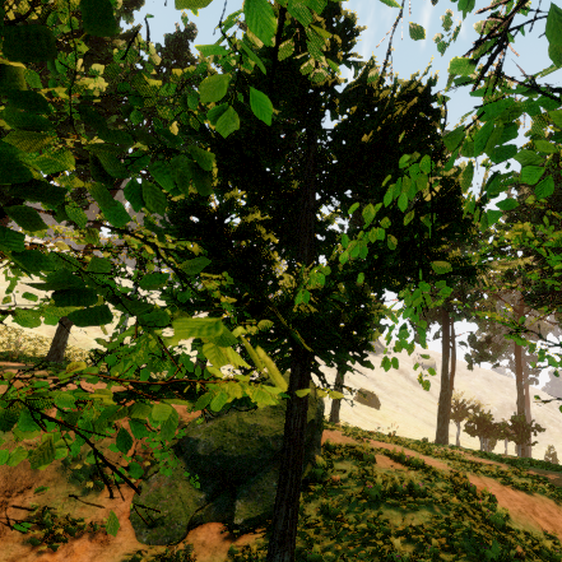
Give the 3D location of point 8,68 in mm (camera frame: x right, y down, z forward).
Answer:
(-678, -528, 1125)

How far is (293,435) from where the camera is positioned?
24.1ft

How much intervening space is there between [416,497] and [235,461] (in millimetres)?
4996

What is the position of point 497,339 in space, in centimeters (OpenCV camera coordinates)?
(3814, 1042, 6801)

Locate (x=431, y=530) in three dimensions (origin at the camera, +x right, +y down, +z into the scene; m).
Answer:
(3.57, 5.92, 8.98)

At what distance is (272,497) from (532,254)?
80.3ft

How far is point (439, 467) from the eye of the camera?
44.7 feet

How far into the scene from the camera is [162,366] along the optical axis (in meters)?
1.75

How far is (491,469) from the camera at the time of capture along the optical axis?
14.9 m

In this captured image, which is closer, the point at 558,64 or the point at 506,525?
the point at 558,64

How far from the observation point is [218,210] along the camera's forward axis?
4.53m

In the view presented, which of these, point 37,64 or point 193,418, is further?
point 37,64

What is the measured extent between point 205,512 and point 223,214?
28.1 ft

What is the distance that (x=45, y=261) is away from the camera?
1.25 metres

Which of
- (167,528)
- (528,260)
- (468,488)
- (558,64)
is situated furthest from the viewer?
(468,488)

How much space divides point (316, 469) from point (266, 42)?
1172 cm

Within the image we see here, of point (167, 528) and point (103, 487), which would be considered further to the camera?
point (103, 487)

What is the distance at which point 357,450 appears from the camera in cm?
1292

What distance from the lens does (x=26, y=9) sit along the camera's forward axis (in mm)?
2130

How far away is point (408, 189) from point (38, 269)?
5.96 ft

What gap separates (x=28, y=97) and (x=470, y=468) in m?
17.2

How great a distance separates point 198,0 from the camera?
1421 millimetres

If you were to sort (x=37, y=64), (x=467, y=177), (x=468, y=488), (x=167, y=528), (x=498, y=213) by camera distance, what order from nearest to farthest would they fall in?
(x=467, y=177)
(x=498, y=213)
(x=167, y=528)
(x=468, y=488)
(x=37, y=64)
